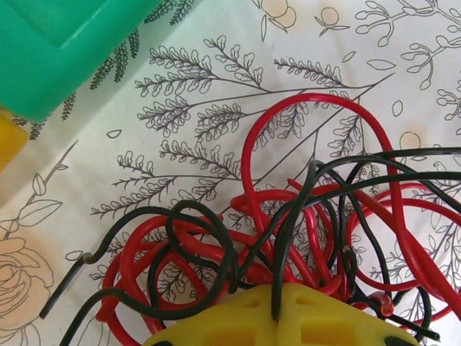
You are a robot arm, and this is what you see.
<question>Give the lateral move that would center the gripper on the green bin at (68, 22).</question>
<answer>left: 4.2 centimetres</answer>
